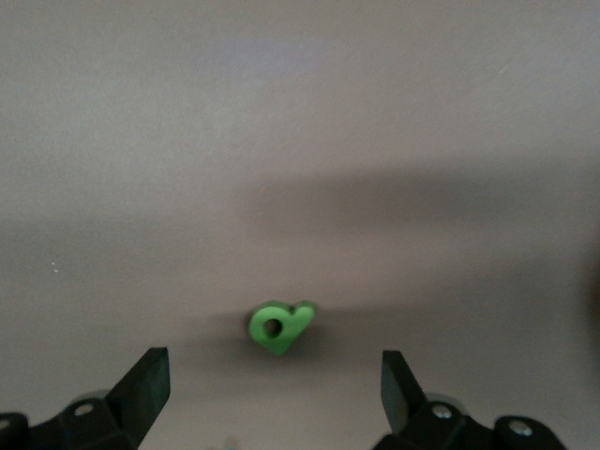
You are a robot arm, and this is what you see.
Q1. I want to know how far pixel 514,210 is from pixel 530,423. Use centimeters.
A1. Roughly 10.7 centimeters

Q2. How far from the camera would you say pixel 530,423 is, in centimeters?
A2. Roughly 9.6 centimeters

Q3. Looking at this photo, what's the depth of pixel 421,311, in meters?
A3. Roughly 0.187 meters

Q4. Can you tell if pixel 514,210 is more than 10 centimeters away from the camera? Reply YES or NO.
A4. YES

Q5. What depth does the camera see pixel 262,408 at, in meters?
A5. Roughly 0.203 meters

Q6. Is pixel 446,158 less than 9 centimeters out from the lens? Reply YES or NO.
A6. NO

